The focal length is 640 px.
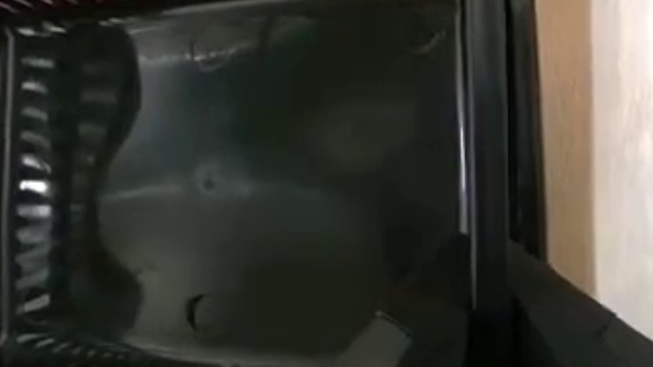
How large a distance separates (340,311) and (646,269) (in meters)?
0.188

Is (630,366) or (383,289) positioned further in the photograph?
(383,289)

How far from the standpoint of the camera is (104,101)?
218mm

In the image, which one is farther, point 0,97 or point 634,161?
point 634,161

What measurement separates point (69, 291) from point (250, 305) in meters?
0.067

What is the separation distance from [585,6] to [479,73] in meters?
0.117

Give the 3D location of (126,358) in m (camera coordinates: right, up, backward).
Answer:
(-0.060, -0.053, -0.209)

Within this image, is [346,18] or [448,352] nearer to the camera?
[448,352]

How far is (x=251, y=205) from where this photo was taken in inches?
7.68

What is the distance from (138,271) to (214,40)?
0.077 m

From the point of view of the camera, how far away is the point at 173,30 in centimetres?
20.7

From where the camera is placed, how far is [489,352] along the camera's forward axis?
81mm

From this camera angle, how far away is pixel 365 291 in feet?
0.588

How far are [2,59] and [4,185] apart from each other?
4.3 centimetres

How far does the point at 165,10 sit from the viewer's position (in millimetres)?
208

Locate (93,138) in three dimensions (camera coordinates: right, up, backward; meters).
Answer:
(-0.075, 0.015, -0.220)

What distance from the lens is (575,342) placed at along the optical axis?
0.215 ft

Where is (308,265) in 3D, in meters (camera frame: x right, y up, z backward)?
(-0.004, -0.024, -0.187)

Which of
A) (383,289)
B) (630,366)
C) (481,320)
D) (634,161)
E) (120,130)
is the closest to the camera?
(630,366)

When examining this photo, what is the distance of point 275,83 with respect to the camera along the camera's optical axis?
19.2cm

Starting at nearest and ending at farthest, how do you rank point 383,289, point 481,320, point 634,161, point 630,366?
point 630,366, point 481,320, point 383,289, point 634,161

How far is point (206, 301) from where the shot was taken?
7.91 inches

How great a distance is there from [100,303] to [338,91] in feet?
0.343
